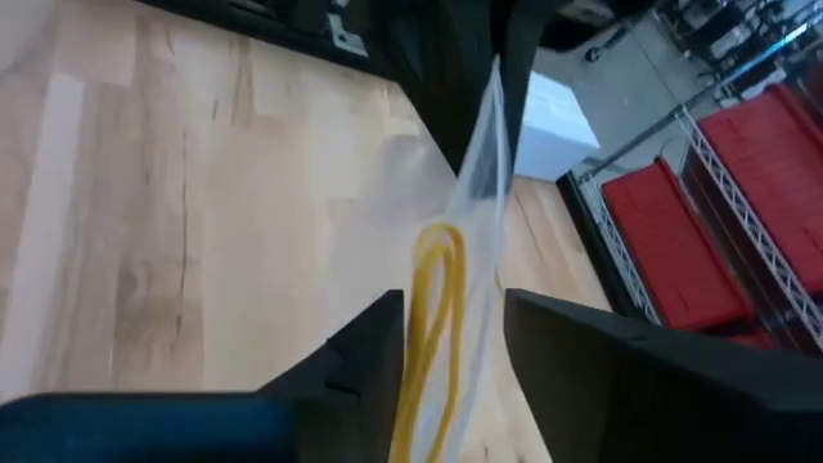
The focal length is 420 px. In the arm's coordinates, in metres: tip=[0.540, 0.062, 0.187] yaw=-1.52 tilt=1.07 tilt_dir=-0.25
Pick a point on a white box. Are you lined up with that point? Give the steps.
White box: at (558, 140)
Going straight down, the gripper lands at: (274, 432)
Offset right in the image ≈ 0.247 m
Offset up in the image ≈ 0.325 m
Image right, in the arm's axes = (cos(yaw), sin(yaw)) = (cos(-1.52), sin(-1.52)) = (0.051, -0.999)
Image up, in the arm's axes = (-sin(yaw), cos(yaw)) = (0.999, 0.051)
Move = offset right × image right + offset up × image up = 0.247 × (0.051, -0.999) + 0.325 × (0.999, 0.051) = (0.337, -0.230) m
Goal = tip + move = (0.540, 0.062) + (0.337, -0.230) = (0.877, -0.168) m
Length of the move = √(0.337² + (-0.230)²) = 0.408 m
Lined up (within 0.02 m)? 0.408 ≥ 0.02, so no
